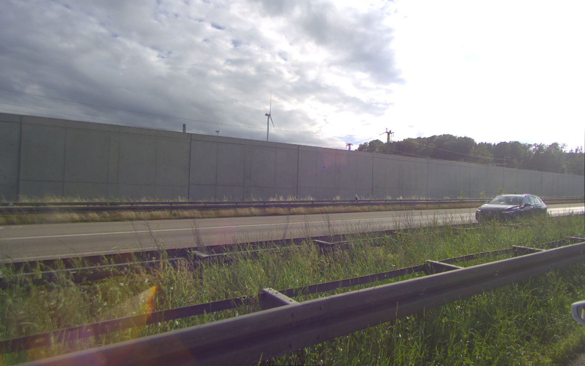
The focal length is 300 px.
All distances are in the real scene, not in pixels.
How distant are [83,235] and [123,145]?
13.3 meters

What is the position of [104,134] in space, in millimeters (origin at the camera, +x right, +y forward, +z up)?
(-13065, 20537, 3293)

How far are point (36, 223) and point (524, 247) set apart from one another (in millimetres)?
16545

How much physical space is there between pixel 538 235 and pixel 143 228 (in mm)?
11758

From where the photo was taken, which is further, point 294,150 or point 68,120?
point 294,150

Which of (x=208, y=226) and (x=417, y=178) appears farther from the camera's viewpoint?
(x=417, y=178)

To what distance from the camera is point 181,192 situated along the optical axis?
2323 centimetres

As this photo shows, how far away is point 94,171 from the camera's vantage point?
20.3 metres

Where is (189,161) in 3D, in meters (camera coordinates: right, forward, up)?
(-8.27, 23.49, 1.81)

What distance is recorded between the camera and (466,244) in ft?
17.1

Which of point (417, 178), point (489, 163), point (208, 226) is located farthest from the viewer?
point (489, 163)

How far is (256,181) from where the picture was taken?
26604 mm

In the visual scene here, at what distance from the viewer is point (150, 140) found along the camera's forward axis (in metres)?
22.0

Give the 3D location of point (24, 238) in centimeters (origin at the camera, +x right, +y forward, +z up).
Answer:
(-803, 891, -153)

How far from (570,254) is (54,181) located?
960 inches

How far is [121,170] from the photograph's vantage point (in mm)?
21080

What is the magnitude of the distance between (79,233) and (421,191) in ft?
122

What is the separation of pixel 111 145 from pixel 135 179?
265 cm

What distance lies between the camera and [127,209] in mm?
15927

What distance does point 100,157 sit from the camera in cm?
2044

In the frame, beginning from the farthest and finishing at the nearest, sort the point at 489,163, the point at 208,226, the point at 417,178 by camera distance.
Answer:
1. the point at 489,163
2. the point at 417,178
3. the point at 208,226

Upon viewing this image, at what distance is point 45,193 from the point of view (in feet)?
51.6

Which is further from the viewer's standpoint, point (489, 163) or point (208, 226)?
point (489, 163)
